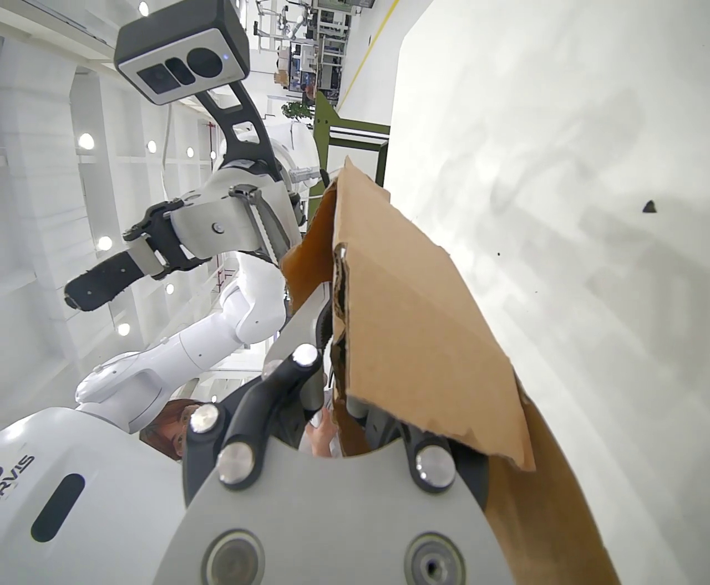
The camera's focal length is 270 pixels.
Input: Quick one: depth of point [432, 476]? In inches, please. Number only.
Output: 2.1
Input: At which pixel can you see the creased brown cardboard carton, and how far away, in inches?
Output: [410, 333], 2.8 inches
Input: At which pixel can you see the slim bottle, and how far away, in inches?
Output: not found
